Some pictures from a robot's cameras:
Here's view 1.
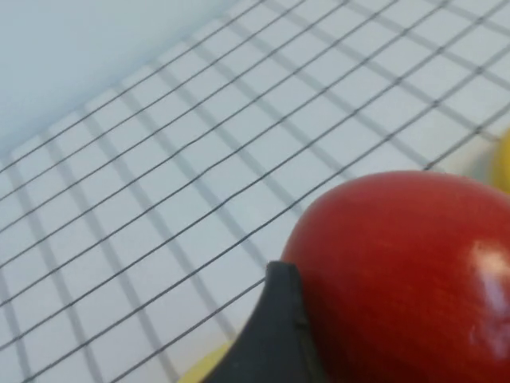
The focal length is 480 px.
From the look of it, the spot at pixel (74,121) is 0.506 metres from the camera.
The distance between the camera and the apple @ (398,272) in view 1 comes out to 0.090 metres.
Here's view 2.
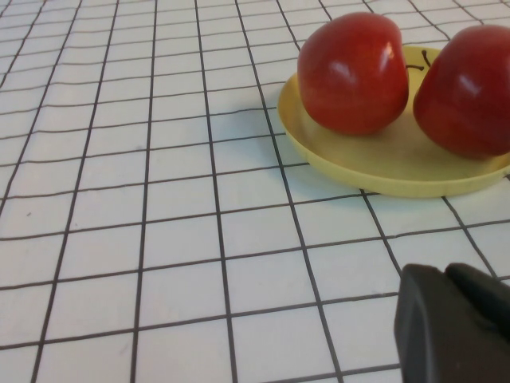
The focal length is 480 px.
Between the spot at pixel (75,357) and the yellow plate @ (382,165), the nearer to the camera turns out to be the spot at pixel (75,357).
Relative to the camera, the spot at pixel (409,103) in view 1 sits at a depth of 0.379 metres.
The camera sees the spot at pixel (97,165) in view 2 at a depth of 0.356 metres.
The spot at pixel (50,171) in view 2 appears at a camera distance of 0.354 metres.
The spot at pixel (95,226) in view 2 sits 0.308 metres from the camera.
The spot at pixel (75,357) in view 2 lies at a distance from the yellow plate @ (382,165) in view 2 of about 0.225 metres.
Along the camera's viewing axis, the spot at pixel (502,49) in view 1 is 0.380 metres out.
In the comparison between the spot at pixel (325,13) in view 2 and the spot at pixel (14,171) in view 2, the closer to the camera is the spot at pixel (14,171) in view 2.
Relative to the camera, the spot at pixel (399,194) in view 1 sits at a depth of 0.100 metres.
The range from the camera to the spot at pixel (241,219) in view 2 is 0.303 metres.
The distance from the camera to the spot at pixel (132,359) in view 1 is 0.338 metres.
